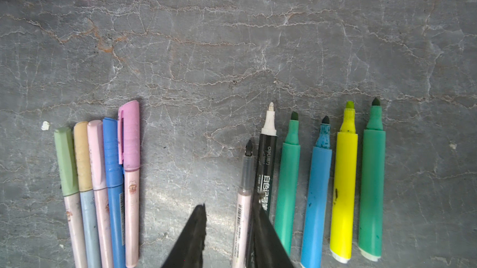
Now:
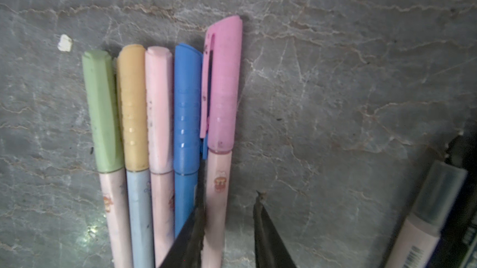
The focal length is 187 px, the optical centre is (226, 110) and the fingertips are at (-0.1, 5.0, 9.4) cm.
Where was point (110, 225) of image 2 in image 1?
[70, 230]
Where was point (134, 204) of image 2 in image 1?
[85, 212]
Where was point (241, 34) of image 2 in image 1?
[137, 108]
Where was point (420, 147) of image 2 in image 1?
[238, 149]
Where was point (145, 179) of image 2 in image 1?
[91, 196]
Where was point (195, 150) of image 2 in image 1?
[118, 172]
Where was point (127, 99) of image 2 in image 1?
[78, 150]
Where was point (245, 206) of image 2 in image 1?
[154, 203]
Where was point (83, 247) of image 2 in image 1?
[55, 257]
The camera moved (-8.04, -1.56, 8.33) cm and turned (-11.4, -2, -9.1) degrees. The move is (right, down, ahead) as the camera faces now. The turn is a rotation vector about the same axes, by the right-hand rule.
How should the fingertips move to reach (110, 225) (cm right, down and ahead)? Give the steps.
Same point in image 1: (70, 230)
Lens distortion: small
With the camera's turn undone = (70, 230) rotated by (11.4, 2, 9.1) degrees = (81, 159)
Disparity in y = 159 - 225 = -66 px
Pixels from centre = 159 - 110 = 49 px
Depth = (focal length · move down - pixels from centre · move ahead) / disparity = (187 · (-1.56) - 49 · 8.33) / (-66) = (-291.72 - 408.17) / (-66) = -699.89 / (-66) = 10.6 cm
Right of the camera ≈ -6.7 cm
Down from the camera ≈ 6.2 cm
Offset = (right, down, depth) - fingertips = (-6.7, 6.2, 10.6) - (-0.1, 5.0, 9.4) = (-6.6, 1.2, 1.2) cm
Between the fingers? no
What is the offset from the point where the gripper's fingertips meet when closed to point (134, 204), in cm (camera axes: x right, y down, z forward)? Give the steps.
Same point in image 1: (85, 212)
Lens distortion: small
With the camera's turn undone = (85, 212) rotated by (11.4, 2, 9.1) degrees = (94, 146)
Disparity in y = 146 - 204 = -58 px
Pixels from centre = 146 - 110 = 36 px
Depth = (focal length · move down - pixels from centre · move ahead) / disparity = (187 · (-1.56) - 36 · 8.33) / (-58) = (-291.72 - 299.88) / (-58) = -591.6 / (-58) = 10.2 cm
Right of the camera ≈ -5.1 cm
Down from the camera ≈ 4.9 cm
Offset = (right, down, depth) - fingertips = (-5.1, 4.9, 10.2) - (-0.1, 5.0, 9.4) = (-5.0, -0.1, 0.8) cm
Between the fingers? maybe
